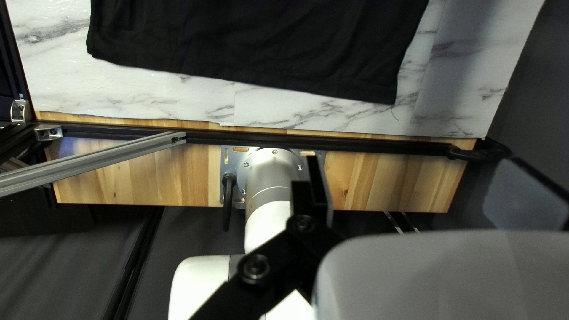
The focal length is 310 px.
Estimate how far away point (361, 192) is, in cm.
61.6
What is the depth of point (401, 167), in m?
0.598
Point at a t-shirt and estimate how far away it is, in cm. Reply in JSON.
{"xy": [321, 47], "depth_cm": 47.4}
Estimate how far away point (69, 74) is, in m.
0.464
